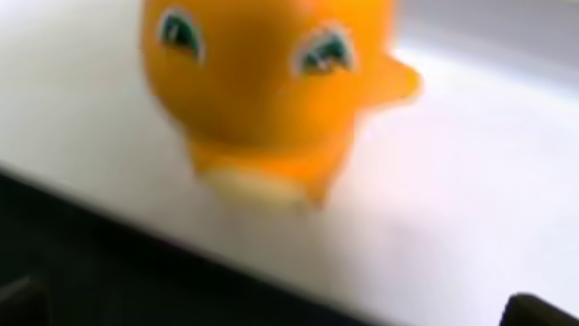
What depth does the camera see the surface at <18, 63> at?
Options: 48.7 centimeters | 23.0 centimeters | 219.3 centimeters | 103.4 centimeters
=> 23.0 centimeters
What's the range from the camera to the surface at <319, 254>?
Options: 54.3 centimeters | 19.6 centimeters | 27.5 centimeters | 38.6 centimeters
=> 19.6 centimeters
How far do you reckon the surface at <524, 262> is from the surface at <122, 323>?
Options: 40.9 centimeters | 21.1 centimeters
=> 21.1 centimeters
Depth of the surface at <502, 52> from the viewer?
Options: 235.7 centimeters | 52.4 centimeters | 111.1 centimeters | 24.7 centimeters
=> 24.7 centimeters
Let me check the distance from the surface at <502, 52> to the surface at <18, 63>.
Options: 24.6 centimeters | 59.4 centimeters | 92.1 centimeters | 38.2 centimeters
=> 24.6 centimeters
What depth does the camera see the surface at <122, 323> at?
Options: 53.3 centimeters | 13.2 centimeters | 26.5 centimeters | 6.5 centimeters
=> 26.5 centimeters
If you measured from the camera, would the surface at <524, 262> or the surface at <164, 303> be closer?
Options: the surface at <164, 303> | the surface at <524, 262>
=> the surface at <524, 262>
